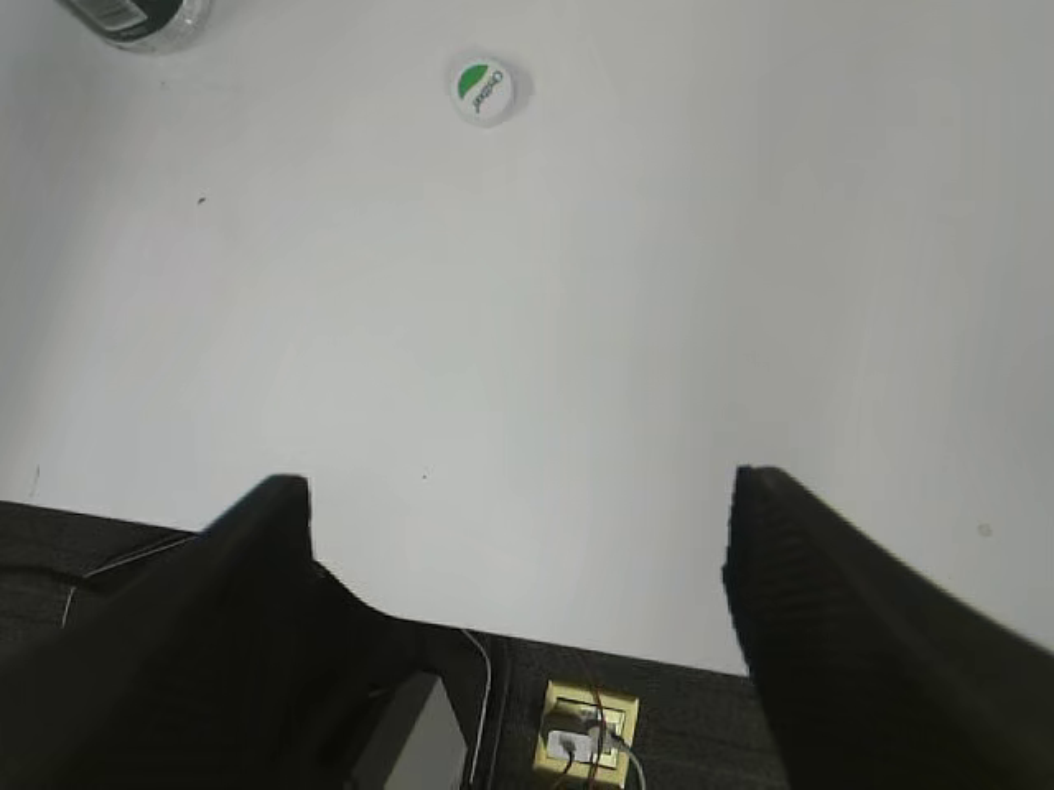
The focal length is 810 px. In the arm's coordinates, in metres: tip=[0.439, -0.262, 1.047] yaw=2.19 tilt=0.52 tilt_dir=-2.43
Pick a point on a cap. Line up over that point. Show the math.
Cap: at (483, 91)
Going straight down, the gripper lands at: (543, 469)
Gap right in the image ≈ -0.027 m
Gap up in the image ≈ 0.184 m
Image right, in the arm's axes = (cos(yaw), sin(yaw)) = (cos(2.19), sin(2.19)) = (-0.580, 0.814)
Image up, in the arm's axes = (-sin(yaw), cos(yaw)) = (-0.814, -0.580)
Move = gap right * image right + gap up * image up = -0.027 * (-0.580, 0.814) + 0.184 * (-0.814, -0.580) = (-0.134, -0.129) m
Goal = tip + move = (0.439, -0.262) + (-0.134, -0.129) = (0.305, -0.391) m
Length of the move = sqrt((-0.134)^2 + (-0.129)^2) = 0.186 m
Lined up before the move (within 0.02 m)? 0.186 >= 0.02, so no
